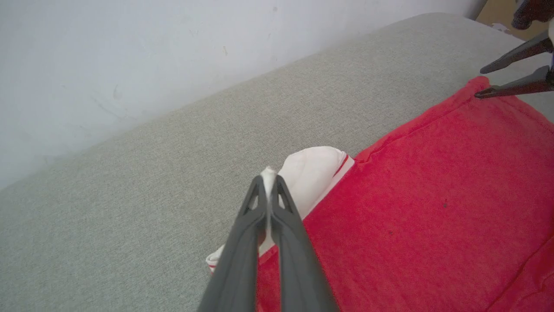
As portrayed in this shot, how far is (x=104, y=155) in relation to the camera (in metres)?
0.281

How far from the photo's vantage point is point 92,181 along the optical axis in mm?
257

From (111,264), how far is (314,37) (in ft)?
1.912

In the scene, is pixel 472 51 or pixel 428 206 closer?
pixel 428 206

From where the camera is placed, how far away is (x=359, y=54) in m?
0.370

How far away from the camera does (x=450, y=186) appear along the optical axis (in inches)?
8.47

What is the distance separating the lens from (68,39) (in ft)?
0.991

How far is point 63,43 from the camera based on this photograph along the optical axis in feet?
0.991

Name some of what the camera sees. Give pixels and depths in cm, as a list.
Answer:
- white wall (130, 52): 35.8 cm

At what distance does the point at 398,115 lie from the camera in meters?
0.272

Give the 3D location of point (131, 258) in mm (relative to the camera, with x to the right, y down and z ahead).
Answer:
(-138, 89, 197)

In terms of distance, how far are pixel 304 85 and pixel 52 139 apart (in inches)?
19.14

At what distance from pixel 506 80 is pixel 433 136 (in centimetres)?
21.4

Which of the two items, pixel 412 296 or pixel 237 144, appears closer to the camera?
pixel 412 296

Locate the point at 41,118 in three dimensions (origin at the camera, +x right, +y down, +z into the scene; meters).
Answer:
(-0.420, -0.082, 0.356)

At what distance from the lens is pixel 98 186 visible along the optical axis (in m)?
0.251

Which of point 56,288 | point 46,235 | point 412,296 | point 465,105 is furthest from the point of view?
point 465,105

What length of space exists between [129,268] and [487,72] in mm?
519
